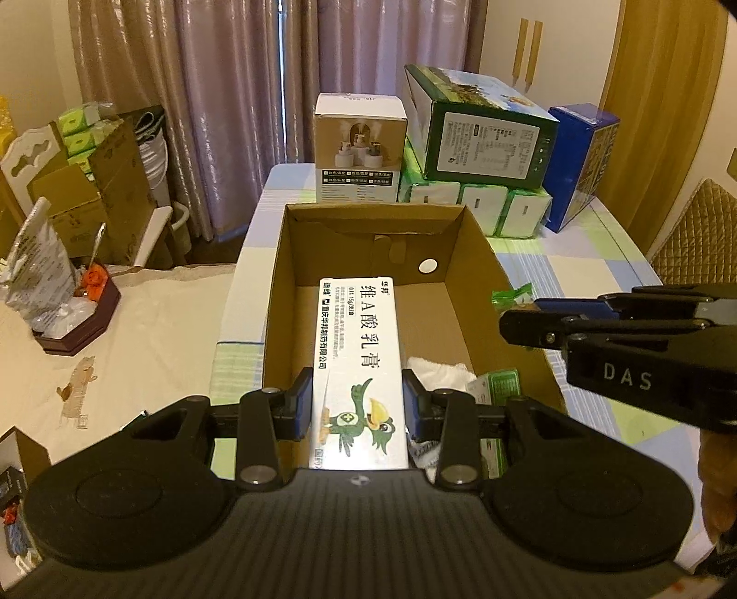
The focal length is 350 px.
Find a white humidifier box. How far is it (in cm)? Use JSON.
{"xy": [359, 148], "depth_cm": 47.8}
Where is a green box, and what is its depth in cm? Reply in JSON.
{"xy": [484, 129], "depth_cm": 42.7}
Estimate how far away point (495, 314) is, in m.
0.33
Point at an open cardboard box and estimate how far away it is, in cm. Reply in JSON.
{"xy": [479, 272], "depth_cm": 36.1}
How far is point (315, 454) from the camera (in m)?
0.12
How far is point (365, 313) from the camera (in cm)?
16.3
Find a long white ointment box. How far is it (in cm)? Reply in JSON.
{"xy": [357, 350], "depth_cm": 15.0}
